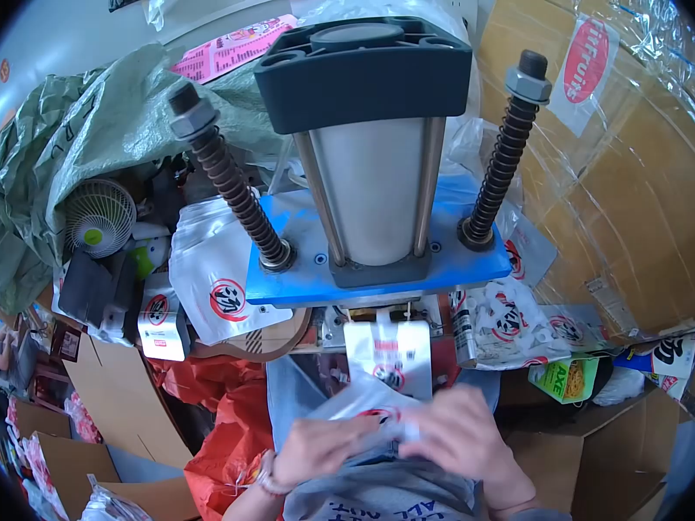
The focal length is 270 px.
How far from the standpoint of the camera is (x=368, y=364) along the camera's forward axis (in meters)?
0.378

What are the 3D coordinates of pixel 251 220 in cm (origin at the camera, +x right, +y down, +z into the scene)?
(-6.8, -2.8, 17.8)

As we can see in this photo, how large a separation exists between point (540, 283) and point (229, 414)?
0.977m

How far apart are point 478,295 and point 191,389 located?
105.2 cm

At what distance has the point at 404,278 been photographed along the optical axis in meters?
0.210

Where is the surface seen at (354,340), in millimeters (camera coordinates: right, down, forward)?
(10, 120, 386)

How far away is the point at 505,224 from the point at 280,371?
1.572 ft

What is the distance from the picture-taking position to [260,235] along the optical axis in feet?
0.648

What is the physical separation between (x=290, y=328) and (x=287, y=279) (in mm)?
247

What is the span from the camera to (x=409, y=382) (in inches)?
13.79

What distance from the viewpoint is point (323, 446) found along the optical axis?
0.714ft

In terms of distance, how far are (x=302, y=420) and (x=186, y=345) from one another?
327mm

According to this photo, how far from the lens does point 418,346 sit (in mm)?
342

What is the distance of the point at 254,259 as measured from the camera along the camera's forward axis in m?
0.234

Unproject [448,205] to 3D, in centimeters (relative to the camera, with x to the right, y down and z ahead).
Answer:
(9.7, -5.3, 23.8)

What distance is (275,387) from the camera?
0.487 m

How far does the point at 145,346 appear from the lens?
1.428ft
